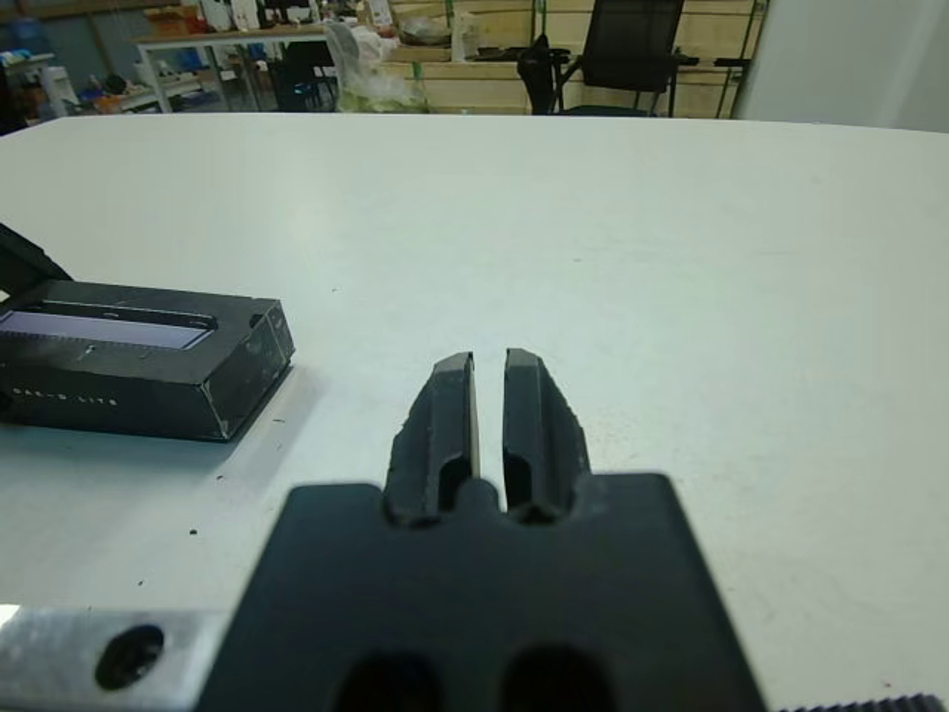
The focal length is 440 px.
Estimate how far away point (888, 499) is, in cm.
13.8
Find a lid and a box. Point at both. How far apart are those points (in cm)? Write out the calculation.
Lid: pixel (24, 263), depth ~ 18.1 cm
Box: pixel (97, 356), depth ~ 15.4 cm
Gap in the image plane ~ 7.2 cm
Depth gap = 18.1 - 15.4 = 2.7 cm
Total distance = sqrt(gap in the image plane**2 + depth gap**2) = sqrt(7.2**2 + 2.7**2) = 7.7 cm
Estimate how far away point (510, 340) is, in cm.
20.7
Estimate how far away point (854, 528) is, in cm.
13.1
